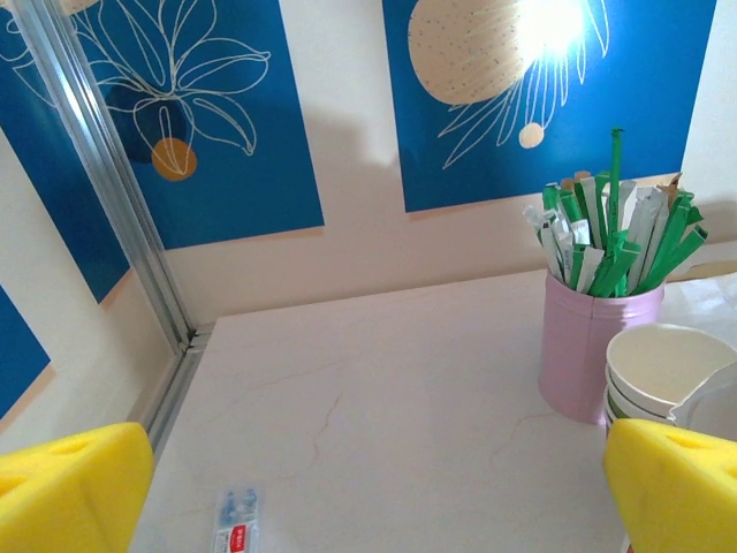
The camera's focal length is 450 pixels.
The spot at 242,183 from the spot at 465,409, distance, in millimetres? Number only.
428

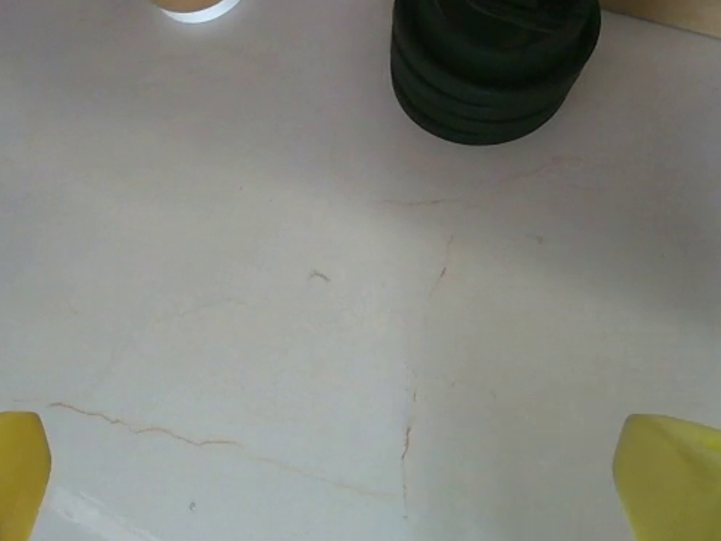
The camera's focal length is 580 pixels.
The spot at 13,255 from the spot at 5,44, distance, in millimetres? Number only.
141

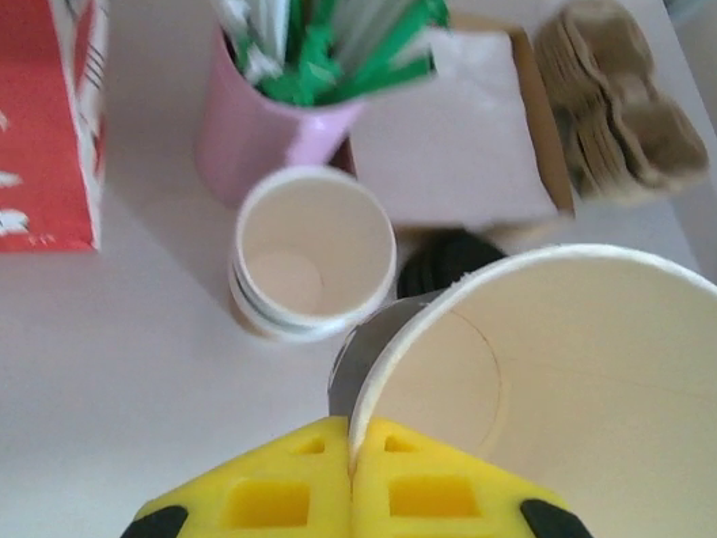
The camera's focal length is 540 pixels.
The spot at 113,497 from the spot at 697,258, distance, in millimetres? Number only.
632

